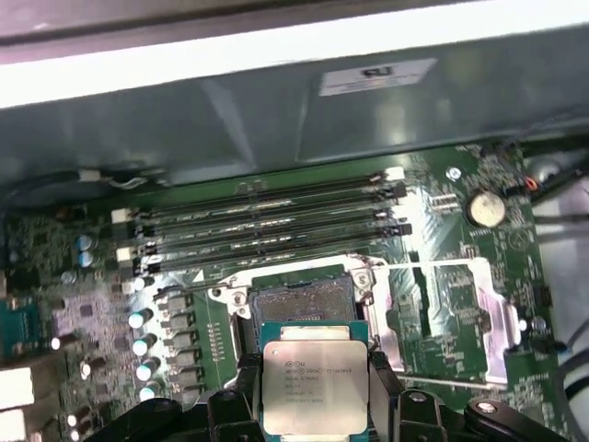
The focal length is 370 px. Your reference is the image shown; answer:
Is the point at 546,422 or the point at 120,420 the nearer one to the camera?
the point at 120,420

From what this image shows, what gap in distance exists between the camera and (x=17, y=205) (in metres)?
0.175

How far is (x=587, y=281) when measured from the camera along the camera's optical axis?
227 mm

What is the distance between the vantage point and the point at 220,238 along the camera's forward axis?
0.207 m

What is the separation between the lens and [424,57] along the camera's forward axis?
94 millimetres

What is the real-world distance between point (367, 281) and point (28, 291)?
18.9 cm

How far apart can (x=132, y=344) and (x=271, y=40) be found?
196 mm

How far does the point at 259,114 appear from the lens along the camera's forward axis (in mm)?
118

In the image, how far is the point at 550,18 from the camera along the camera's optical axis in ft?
0.206

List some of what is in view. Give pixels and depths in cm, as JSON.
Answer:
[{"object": "cpu", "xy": [315, 388], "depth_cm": 14.8}, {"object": "green motherboard", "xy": [93, 314], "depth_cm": 20.6}]

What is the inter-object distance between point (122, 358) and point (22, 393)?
0.152ft

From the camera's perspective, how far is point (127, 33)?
0.199 ft

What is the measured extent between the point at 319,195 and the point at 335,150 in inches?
1.17

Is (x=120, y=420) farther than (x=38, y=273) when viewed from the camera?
No

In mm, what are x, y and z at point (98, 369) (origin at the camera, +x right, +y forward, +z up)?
(-110, 204, -82)

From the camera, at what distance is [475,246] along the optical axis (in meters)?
0.212

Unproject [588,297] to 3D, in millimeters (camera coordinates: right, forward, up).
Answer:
(186, 227, -46)
